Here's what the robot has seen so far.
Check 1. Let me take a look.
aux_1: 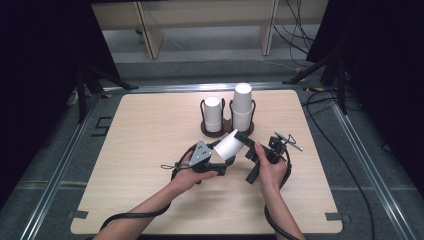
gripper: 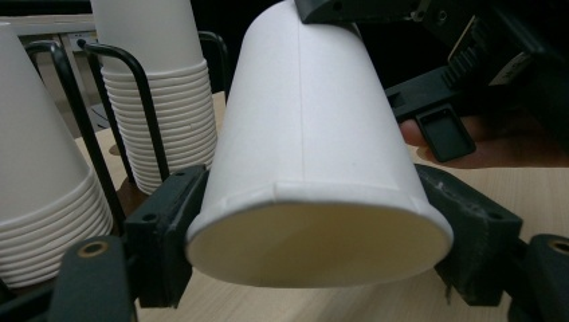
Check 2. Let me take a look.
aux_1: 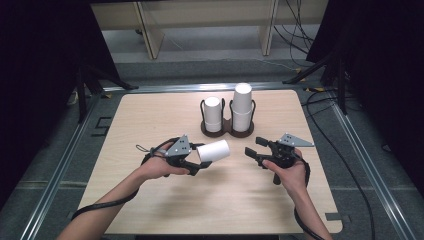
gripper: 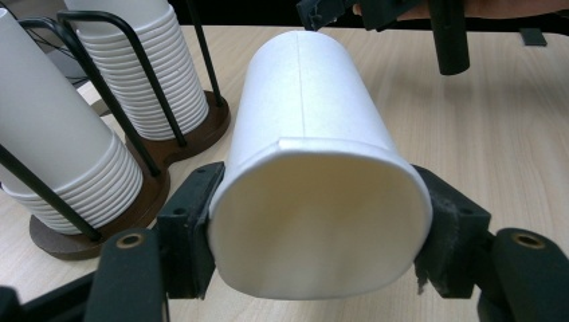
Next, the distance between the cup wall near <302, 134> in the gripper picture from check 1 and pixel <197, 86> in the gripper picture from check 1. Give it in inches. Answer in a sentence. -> The estimated distance from pixel <197, 86> in the gripper picture from check 1 to the cup wall near <302, 134> in the gripper picture from check 1 is 6.7 inches.
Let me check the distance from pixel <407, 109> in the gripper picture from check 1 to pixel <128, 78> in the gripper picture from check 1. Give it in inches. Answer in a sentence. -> The real-world distance between pixel <407, 109> in the gripper picture from check 1 and pixel <128, 78> in the gripper picture from check 1 is approximately 6.7 inches.
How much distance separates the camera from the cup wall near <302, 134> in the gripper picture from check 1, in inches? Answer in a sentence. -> The cup wall near <302, 134> in the gripper picture from check 1 sits 2.4 inches from the camera.
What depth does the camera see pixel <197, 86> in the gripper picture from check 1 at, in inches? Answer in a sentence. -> Seen from the camera, pixel <197, 86> in the gripper picture from check 1 lies at a depth of 8.3 inches.
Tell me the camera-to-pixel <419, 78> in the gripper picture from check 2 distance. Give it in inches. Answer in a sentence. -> The distance between the lens and pixel <419, 78> in the gripper picture from check 2 is 12.5 inches.
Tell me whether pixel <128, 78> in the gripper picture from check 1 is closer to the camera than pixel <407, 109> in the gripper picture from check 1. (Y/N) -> N
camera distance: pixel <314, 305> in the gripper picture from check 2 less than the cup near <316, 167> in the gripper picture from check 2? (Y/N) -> N
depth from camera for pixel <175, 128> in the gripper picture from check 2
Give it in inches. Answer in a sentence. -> The distance between the lens and pixel <175, 128> in the gripper picture from check 2 is 9.8 inches.
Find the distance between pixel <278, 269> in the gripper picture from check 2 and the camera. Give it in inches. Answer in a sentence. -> The distance between the lens and pixel <278, 269> in the gripper picture from check 2 is 3.1 inches.
